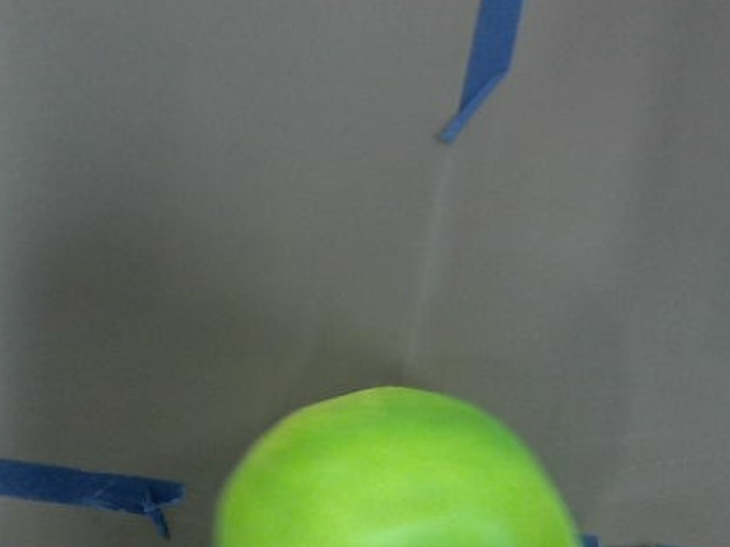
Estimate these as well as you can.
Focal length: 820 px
**Question:** Based on this photo, what's the distance between the surface at <145, 396> and the surface at <528, 292>, in mm?
**Answer:** Approx. 98 mm

**Question:** How far back from the lens is the surface at <375, 95>, in mm?
**Answer:** Approx. 193 mm

**Question:** I want to know how far the surface at <725, 542> is from the camera. Give it in mm.
**Answer:** Approx. 216 mm

**Question:** Where along the depth axis is the surface at <164, 275>, counting from the camera, in mm?
**Answer:** Approx. 196 mm

**Question:** Need depth of the surface at <528, 292> from the camera. Give it in mm.
**Answer:** Approx. 202 mm

**Question:** How far is the surface at <725, 542> to the surface at <451, 345>, in mm?
**Answer:** Approx. 93 mm

**Question:** Taking 100 mm as the threshold, is the surface at <451, 345> beyond it from the camera? Yes or no?
**Answer:** Yes

**Question:** Depth estimate for the surface at <62, 479>, please. Give it in mm.
**Answer:** Approx. 202 mm

